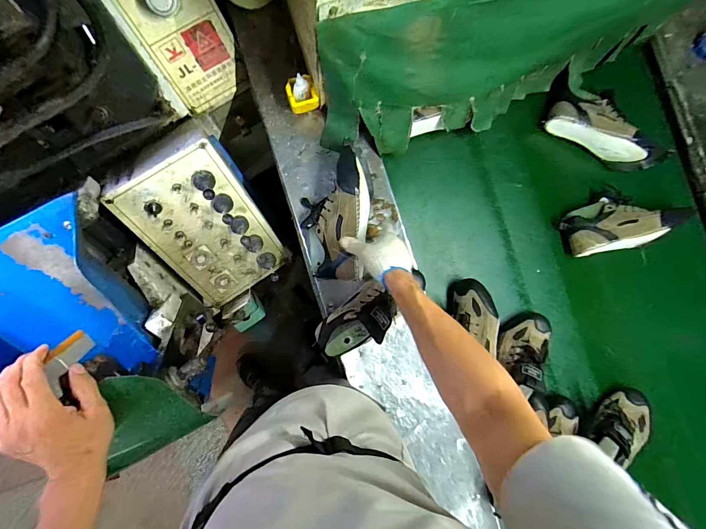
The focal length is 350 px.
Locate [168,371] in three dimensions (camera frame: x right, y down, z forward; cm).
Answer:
(-26.6, 15.5, 49.9)

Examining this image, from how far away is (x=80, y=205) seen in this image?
1.858 ft

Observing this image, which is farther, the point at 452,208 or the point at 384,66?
the point at 452,208

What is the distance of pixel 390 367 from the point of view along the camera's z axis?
777mm

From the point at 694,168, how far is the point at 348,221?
0.93m

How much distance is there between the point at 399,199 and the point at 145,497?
1.53m

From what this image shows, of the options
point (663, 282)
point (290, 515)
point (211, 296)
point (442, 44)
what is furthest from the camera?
point (663, 282)

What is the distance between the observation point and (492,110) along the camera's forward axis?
0.80 metres

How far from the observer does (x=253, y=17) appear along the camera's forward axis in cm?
78.9

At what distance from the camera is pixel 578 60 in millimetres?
810

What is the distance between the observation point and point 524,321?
2.714ft

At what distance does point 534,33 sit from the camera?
671 mm

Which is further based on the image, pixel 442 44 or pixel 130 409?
pixel 442 44

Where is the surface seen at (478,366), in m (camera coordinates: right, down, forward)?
(0.157, 0.127, 0.433)

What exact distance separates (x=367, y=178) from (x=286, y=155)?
7.37 inches

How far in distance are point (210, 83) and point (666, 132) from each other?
1.10 metres

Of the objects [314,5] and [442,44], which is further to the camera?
[442,44]

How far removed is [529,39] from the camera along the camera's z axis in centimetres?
68.3

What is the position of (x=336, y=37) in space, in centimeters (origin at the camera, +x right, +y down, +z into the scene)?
(-2.6, -36.4, 55.5)

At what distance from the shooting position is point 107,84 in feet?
2.23

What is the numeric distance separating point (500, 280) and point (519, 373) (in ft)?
0.81

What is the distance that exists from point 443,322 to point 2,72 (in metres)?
0.67

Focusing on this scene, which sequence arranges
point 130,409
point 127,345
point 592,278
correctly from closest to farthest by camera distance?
point 130,409
point 127,345
point 592,278
